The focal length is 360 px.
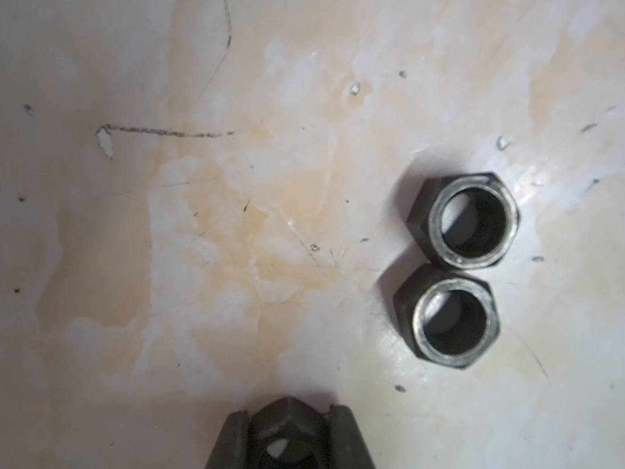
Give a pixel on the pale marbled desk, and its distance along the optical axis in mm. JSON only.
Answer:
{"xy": [43, 202], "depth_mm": 88}

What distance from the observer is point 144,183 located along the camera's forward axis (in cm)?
9.0

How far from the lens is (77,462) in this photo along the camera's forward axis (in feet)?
0.31

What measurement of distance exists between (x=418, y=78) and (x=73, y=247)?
9.8cm

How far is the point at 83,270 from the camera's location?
0.09 metres

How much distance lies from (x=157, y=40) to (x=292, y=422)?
95 mm

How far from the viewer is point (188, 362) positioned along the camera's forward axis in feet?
0.31

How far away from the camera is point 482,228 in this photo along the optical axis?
93 millimetres

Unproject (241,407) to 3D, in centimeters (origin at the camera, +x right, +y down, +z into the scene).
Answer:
(-2.0, 4.4, 9.7)

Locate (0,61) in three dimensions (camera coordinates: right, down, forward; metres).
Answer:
(-0.080, -0.041, 0.084)

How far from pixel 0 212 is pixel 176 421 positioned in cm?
7.0

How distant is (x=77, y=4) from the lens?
84mm

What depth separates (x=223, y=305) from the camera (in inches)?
3.71

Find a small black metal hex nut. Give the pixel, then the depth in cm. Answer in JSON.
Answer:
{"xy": [286, 460], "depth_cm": 9.8}

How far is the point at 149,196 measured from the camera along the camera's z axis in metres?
0.09

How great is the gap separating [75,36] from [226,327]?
80mm
